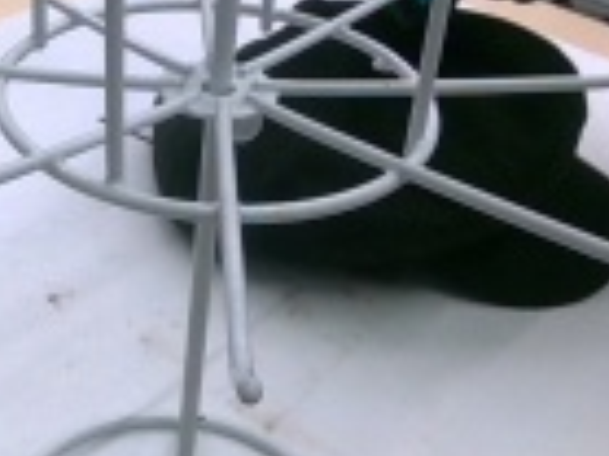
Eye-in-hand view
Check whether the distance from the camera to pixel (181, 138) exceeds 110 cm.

No.

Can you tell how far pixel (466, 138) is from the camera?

It's about 47.1 cm away.

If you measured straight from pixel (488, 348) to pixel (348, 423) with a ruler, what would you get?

I get 9.0 cm.

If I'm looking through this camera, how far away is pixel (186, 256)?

I'd estimate 48.8 cm.

